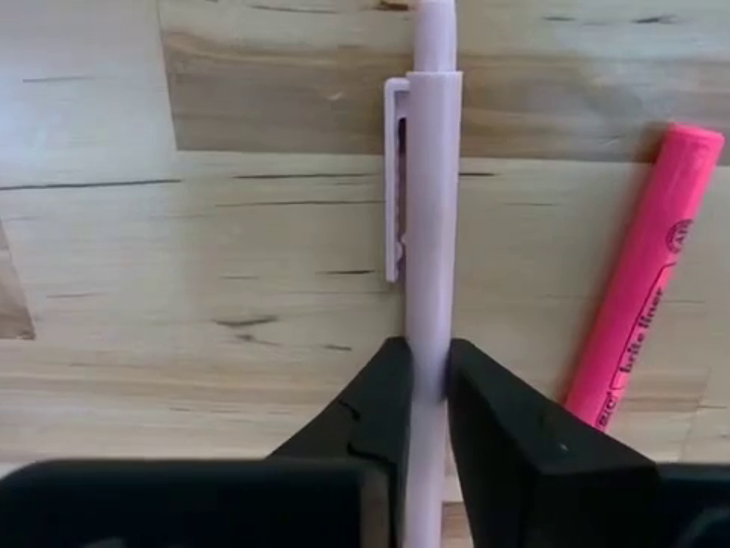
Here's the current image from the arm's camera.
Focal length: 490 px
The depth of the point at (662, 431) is 4.5 inches.
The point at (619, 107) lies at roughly 3.4 inches from the camera.
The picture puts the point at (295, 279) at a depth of 4.1 inches.
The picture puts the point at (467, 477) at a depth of 3.4 inches.
